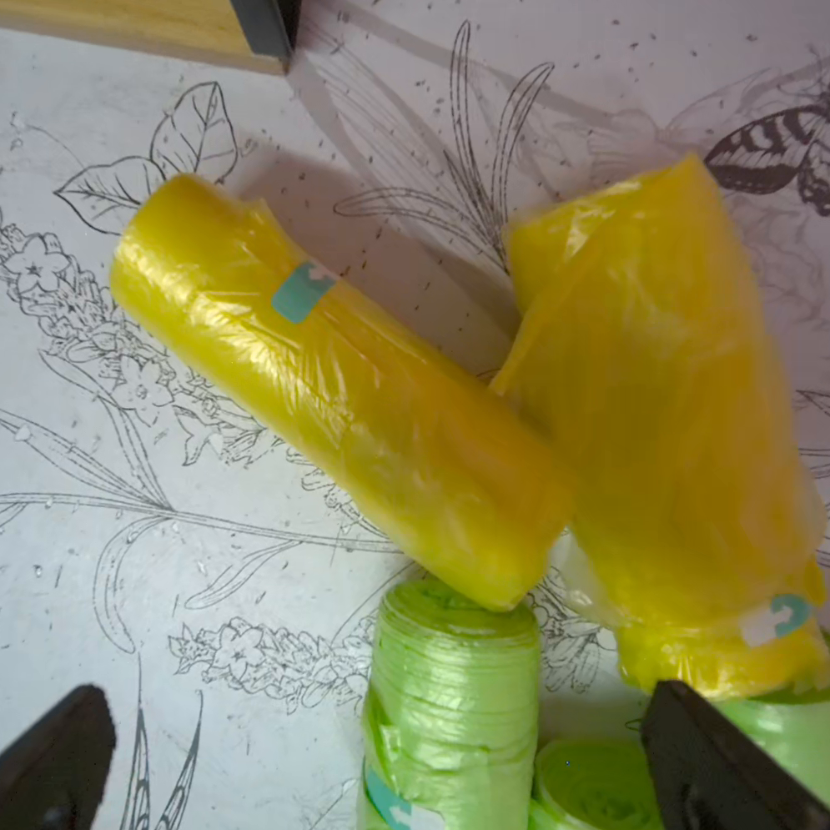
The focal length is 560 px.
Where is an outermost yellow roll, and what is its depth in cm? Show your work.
Location: (450, 475)
Opposite edges: (142, 208), (545, 556)
Apparent span = √((545 - 142)² + (556 - 208)²) = 532 px
True span ≈ 13.7 cm
Distance from the camera = focal length × true span / apparent span = 560 × 13.7 / 532 = 14.4 cm
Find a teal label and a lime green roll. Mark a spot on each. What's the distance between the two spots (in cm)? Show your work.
Teal label: pixel (299, 294), depth ≈ 15.1 cm
Lime green roll: pixel (455, 672), depth ≈ 15.7 cm
Gap in the image plane ≈ 10.6 cm
Depth gap = 15.7 - 15.1 = 0.6 cm
Total distance = √(gap in the image plane² + depth gap²) = √(10.6² + 0.6²) = 10.6 cm
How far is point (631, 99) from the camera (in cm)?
18.8
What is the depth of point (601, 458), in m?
0.147
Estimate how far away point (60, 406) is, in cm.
19.9
